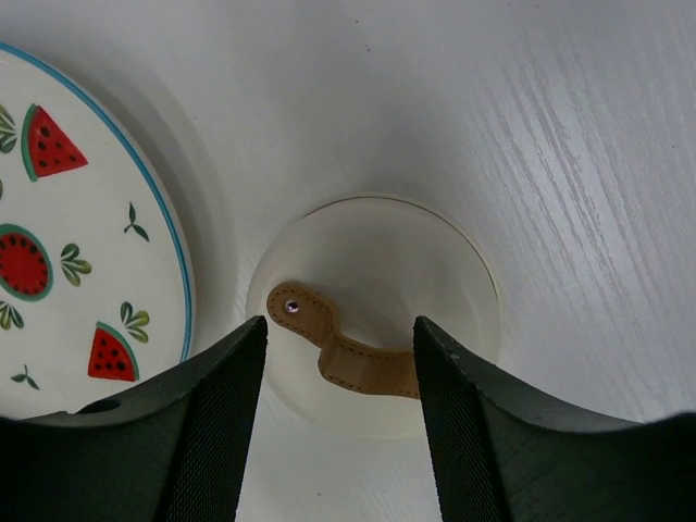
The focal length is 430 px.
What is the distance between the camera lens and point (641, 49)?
14.0 centimetres

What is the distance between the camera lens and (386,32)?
0.155m

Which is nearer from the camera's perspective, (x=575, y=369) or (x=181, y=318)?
(x=575, y=369)

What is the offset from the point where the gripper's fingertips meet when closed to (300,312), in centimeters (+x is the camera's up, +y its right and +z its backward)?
(0.1, -1.5, -1.9)

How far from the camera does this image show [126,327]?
0.214 meters

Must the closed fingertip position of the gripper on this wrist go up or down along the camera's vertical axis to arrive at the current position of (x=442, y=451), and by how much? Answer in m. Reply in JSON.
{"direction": "down", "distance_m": 0.027}

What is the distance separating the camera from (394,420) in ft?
0.589

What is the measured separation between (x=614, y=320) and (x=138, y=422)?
0.559ft

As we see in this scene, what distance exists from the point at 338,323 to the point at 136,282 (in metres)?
0.108

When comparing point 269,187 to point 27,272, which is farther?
point 27,272

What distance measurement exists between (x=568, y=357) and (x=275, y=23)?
0.581 ft

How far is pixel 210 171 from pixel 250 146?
0.023 metres

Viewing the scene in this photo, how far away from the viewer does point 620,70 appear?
5.61 inches

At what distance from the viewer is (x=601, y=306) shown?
6.50 inches

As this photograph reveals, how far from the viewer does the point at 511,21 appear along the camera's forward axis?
14.6cm

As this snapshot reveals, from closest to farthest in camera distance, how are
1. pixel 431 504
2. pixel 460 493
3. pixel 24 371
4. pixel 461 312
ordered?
pixel 460 493 → pixel 461 312 → pixel 431 504 → pixel 24 371

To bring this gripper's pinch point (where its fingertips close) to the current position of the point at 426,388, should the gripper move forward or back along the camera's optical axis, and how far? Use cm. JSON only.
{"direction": "back", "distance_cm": 2.2}

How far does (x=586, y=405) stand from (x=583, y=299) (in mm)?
48

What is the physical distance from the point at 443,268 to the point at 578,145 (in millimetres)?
65

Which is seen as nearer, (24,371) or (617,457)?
(617,457)

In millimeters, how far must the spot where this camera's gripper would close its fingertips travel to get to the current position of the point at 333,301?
18

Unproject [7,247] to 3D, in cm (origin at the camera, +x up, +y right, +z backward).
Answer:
(0.9, -17.6, -21.7)

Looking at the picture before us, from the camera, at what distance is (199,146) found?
0.604 feet

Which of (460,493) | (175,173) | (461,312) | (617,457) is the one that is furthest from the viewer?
(175,173)

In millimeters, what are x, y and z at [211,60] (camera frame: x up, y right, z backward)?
(83, -56, -173)

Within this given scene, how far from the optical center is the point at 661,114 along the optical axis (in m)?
0.143

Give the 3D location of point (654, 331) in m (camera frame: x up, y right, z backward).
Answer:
(-0.026, 0.119, -0.163)
